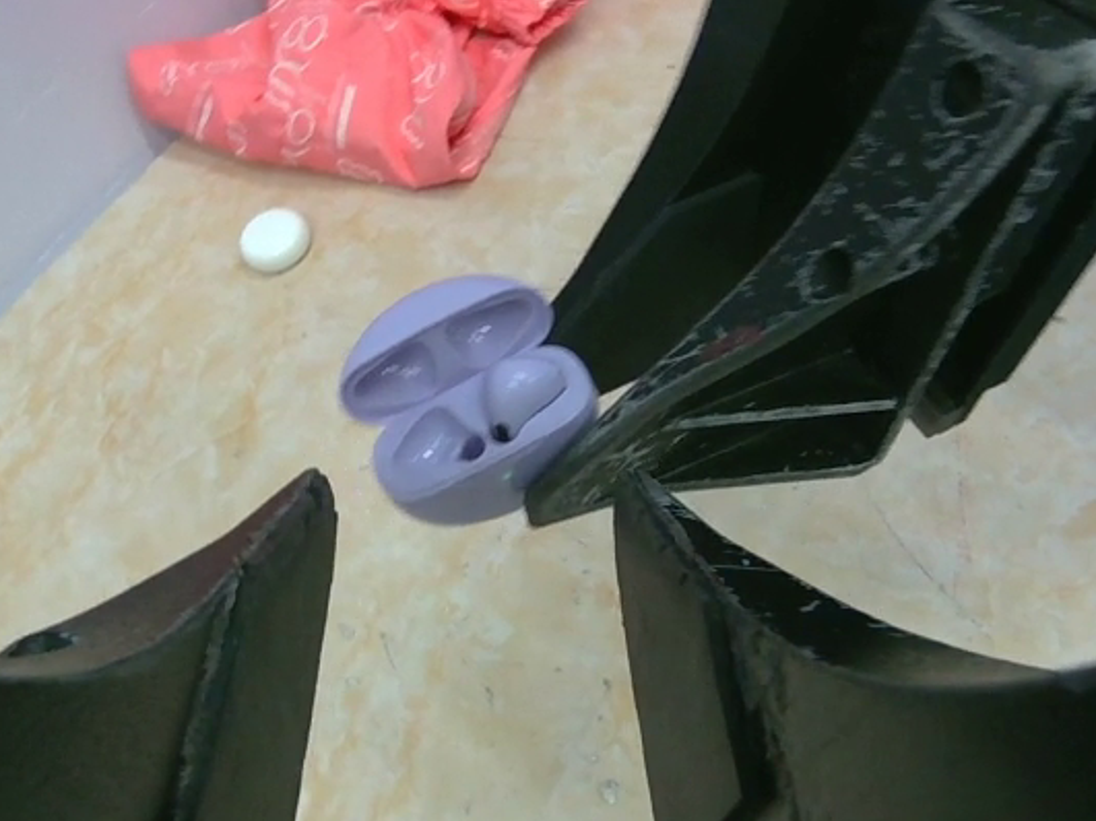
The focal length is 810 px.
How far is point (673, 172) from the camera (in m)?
0.161
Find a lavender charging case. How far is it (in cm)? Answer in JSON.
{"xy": [411, 378], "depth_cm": 16.5}
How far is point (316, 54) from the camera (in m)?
0.534
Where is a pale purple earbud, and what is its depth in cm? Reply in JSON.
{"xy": [523, 386], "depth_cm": 16.0}
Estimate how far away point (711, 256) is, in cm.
17.5
